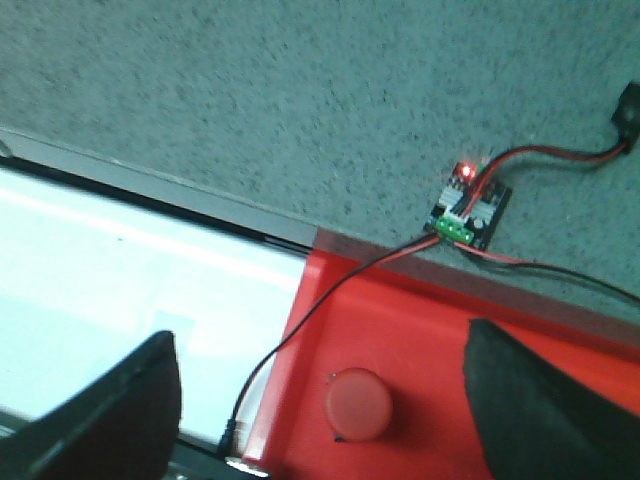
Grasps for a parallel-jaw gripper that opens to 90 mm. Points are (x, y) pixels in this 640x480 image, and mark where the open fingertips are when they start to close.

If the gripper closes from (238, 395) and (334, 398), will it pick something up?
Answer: No

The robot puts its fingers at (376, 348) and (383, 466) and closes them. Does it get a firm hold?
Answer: Yes

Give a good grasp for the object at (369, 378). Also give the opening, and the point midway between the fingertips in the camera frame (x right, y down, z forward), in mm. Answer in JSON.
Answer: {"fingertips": [[340, 353], [372, 460]], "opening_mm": 60, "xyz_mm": [23, 102, 287]}

